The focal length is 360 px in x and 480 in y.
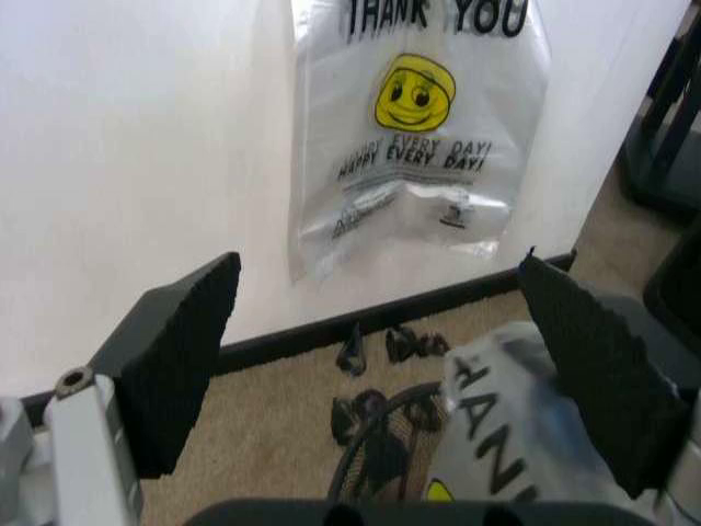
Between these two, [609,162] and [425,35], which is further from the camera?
[609,162]

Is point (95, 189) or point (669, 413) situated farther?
point (95, 189)

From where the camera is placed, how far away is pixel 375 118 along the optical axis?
0.442m

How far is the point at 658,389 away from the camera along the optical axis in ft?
0.244

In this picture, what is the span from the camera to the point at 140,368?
0.072 m

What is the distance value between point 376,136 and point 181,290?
397 millimetres

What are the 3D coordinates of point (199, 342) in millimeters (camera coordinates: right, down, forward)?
(-40, 15, 96)

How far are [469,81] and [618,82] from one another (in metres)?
0.352

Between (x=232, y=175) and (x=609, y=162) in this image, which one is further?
(x=609, y=162)

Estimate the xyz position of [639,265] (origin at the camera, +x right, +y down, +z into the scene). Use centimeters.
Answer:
(73.6, -0.1, 89.5)

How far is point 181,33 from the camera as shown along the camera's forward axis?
0.355 m

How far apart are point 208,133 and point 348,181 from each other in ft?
0.570

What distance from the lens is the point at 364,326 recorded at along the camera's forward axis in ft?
2.229

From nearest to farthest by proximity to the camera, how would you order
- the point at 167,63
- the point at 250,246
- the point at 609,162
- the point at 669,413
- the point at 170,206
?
the point at 669,413 < the point at 167,63 < the point at 170,206 < the point at 250,246 < the point at 609,162

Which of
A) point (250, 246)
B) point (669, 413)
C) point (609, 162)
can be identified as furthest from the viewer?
point (609, 162)

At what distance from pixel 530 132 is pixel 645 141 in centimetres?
98.9

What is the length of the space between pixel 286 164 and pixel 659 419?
435 mm

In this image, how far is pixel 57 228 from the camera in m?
0.408

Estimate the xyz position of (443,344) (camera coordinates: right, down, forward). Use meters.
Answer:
(0.184, 0.115, 0.694)

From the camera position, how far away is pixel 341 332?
2.176 feet

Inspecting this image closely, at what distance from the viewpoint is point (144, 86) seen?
367 mm

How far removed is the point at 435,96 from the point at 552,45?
0.707ft

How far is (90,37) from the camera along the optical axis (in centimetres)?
33.3
